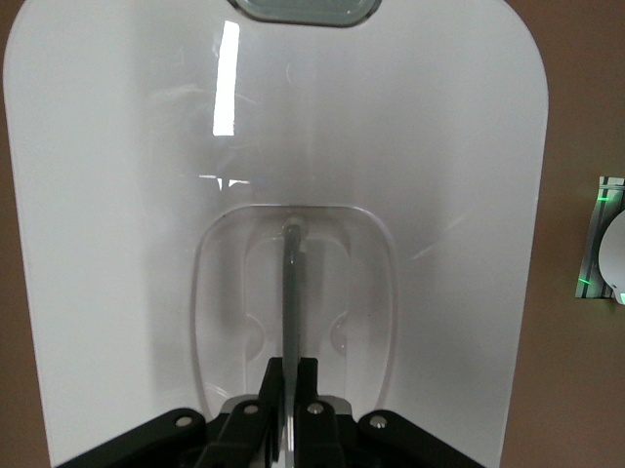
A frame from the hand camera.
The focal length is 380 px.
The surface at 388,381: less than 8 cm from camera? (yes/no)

No.

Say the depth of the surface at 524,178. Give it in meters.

0.180 m.

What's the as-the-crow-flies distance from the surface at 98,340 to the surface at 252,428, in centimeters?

10.9 cm.

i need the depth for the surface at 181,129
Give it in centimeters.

16.7 cm.

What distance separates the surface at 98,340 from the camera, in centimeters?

17.6 cm.

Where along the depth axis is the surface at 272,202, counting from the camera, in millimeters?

175 mm.

